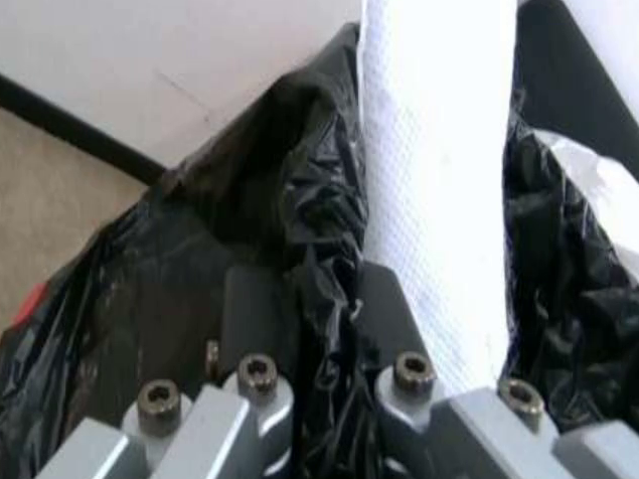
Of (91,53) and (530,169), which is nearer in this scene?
(530,169)

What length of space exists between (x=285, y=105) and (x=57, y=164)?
0.877 metres

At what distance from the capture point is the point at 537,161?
210 millimetres

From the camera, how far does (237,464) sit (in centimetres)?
7.9

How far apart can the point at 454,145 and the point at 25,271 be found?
27.98 inches

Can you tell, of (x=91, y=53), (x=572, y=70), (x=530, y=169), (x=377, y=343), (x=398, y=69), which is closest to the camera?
(x=377, y=343)

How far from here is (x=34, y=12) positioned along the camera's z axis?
867 mm

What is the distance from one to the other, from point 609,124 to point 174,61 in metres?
1.236

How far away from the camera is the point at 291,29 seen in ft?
3.574

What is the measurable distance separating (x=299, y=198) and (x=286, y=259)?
0.037ft

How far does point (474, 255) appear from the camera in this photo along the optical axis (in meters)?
0.152

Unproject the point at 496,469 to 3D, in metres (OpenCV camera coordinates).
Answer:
(0.026, 0.025, 0.074)

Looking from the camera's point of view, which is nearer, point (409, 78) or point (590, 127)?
point (409, 78)

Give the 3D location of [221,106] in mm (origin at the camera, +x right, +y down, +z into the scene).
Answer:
(-225, -228, 1104)

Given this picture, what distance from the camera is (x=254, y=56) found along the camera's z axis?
108.2 centimetres

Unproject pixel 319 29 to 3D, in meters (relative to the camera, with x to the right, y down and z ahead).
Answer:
(-0.005, -0.351, 1.110)

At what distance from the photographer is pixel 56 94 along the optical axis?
3.106 feet

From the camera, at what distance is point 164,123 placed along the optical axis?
106.9 cm

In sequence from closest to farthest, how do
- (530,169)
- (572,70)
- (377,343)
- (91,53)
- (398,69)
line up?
(377,343) → (398,69) → (530,169) → (91,53) → (572,70)

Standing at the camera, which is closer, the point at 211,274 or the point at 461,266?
the point at 211,274

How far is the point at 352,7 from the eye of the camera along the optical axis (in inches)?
44.02

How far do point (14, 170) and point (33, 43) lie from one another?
8.95 inches
